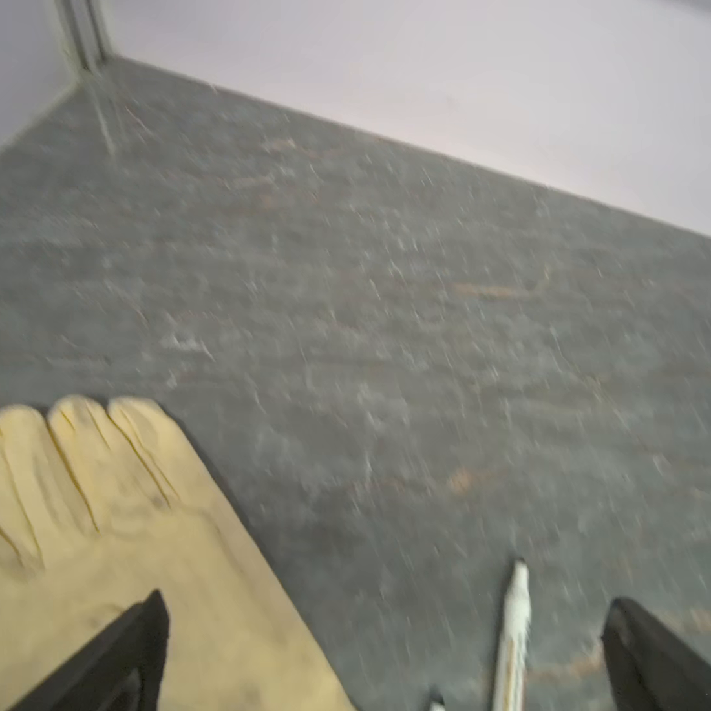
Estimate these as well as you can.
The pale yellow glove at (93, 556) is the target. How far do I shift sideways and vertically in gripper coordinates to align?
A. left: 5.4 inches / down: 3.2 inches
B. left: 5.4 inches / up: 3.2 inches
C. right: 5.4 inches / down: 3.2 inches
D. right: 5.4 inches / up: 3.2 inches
A
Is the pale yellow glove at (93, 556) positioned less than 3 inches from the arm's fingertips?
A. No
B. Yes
A
